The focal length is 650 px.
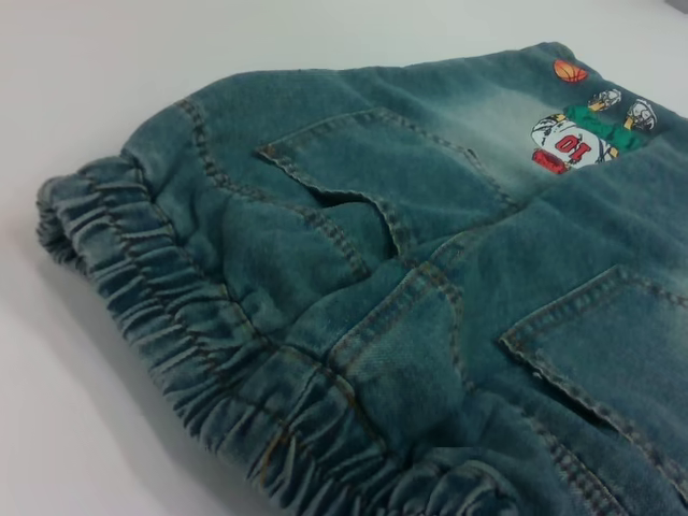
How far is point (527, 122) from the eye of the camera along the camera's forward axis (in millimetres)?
480

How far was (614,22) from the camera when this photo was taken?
2.404 feet

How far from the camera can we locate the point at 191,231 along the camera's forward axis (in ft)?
0.950

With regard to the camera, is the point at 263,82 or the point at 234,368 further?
the point at 263,82

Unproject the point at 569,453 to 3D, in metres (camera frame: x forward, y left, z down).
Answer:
(0.260, -0.091, 0.075)

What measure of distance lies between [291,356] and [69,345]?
8.6 centimetres

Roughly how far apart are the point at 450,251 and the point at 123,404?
6.41 inches

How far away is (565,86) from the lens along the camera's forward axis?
535mm

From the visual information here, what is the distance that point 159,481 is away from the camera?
0.231 m

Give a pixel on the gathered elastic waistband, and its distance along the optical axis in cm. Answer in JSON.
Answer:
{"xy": [204, 354], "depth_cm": 23.8}

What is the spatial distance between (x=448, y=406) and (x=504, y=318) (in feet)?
0.221

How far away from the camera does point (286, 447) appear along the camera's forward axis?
221 millimetres

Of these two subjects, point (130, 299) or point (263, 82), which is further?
point (263, 82)

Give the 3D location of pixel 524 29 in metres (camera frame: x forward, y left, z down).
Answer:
(0.627, -0.177, -0.220)

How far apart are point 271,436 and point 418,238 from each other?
14.3 cm

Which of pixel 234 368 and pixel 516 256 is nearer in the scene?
pixel 234 368

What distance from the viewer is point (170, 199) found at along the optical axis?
296 mm

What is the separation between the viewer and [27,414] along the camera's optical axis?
23.1 cm
